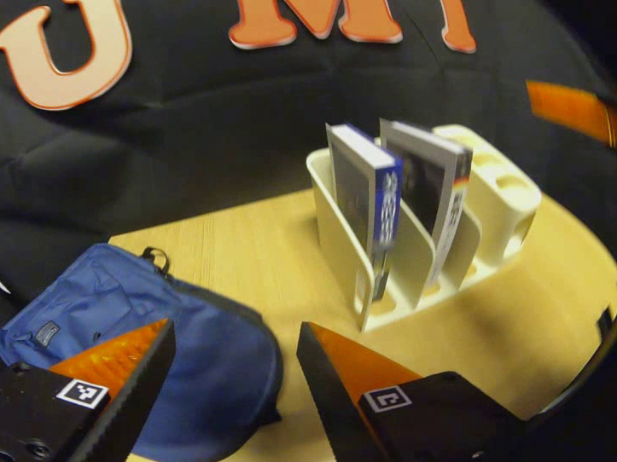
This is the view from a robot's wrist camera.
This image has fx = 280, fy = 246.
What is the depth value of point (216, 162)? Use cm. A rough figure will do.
I'd estimate 54 centimeters.
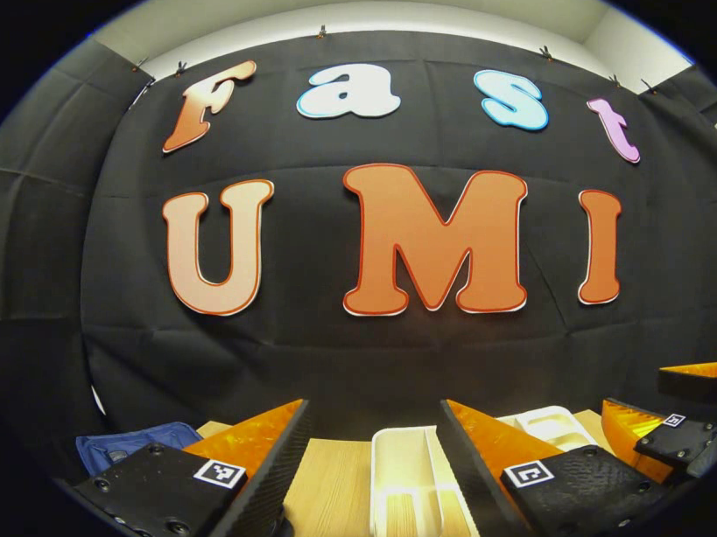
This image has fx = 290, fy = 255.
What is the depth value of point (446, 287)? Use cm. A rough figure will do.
I'd estimate 52 centimeters.
